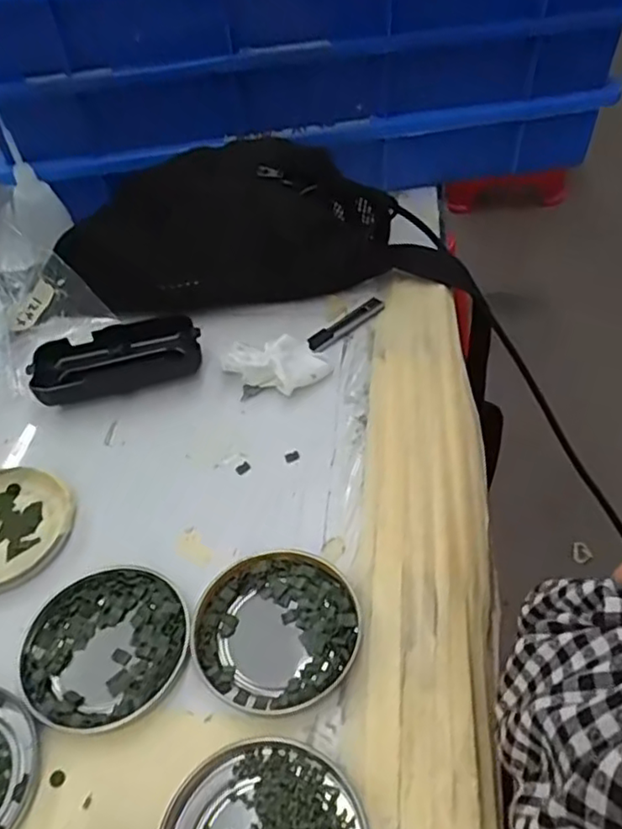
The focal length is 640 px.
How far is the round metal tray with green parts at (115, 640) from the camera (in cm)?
30.7
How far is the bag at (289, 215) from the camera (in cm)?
47.6
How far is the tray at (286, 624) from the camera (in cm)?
30.6
